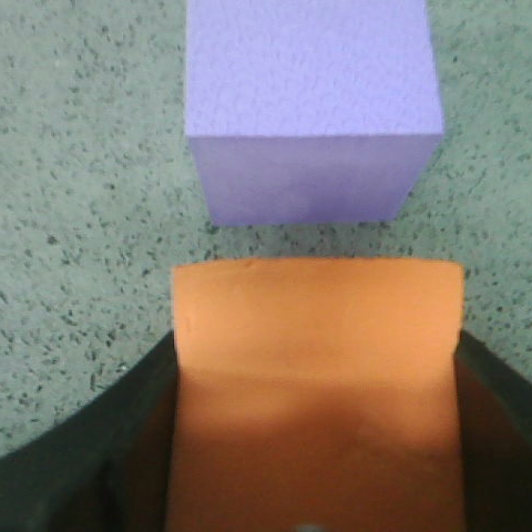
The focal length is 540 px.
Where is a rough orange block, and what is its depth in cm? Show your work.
Position in the image: (317, 418)
Edges: (178, 395), (454, 395)
Size in pixels = 454 - 178 = 276 px
True size ≈ 5.2 cm
Distance = focal length * true size / size in pixels = 540 * 5.2 / 276 = 10.2 cm
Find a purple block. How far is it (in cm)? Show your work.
Position in the image: (314, 119)
Edges: (185, 112), (441, 112)
Size in pixels = 441 - 185 = 256 px
True size ≈ 6.0 cm
Distance = focal length * true size / size in pixels = 540 * 6.0 / 256 = 12.7 cm
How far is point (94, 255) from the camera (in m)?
0.173
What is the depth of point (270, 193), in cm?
15.4
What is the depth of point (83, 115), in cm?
18.9
